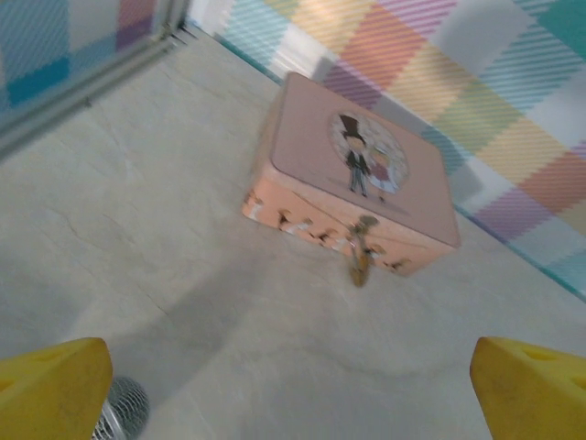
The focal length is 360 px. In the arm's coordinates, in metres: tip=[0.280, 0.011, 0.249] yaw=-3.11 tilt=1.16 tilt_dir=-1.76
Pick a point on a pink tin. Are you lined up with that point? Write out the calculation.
Pink tin: at (357, 175)
Spot straight below the gripper: below the image
Error right in the image ≈ 0.153 m
Error up in the image ≈ 0.248 m
Image right, in the arm's axes = (cos(yaw), sin(yaw)) = (cos(-3.11), sin(-3.11)) = (-1.000, -0.032)
Image up, in the arm's axes = (-sin(yaw), cos(yaw)) = (0.032, -1.000)
Move = error right · image right + error up · image up = 0.153 · (-1.000, -0.032) + 0.248 · (0.032, -1.000) = (-0.145, -0.253) m
New position = tip + move = (0.280, 0.011) + (-0.145, -0.253) = (0.135, -0.242) m
Distance to move = √((-0.145)² + (-0.253)²) = 0.292 m
Lined up (within 0.02 m)? 0.292 ≥ 0.02, so no
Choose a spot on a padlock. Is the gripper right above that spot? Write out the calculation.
Padlock: at (359, 258)
Spot straight below the gripper: below the image
Error right in the image ≈ 0.194 m
Error up in the image ≈ 0.191 m
Image right, in the arm's axes = (cos(yaw), sin(yaw)) = (cos(-3.11), sin(-3.11)) = (-1.000, -0.032)
Image up, in the arm's axes = (-sin(yaw), cos(yaw)) = (0.032, -1.000)
Move = error right · image right + error up · image up = 0.194 · (-1.000, -0.032) + 0.191 · (0.032, -1.000) = (-0.188, -0.197) m
New position = tip + move = (0.280, 0.011) + (-0.188, -0.197) = (0.092, -0.186) m
Distance to move = √((-0.188)² + (-0.197)²) = 0.272 m
Lined up (within 0.02 m)? 0.272 ≥ 0.02, so no
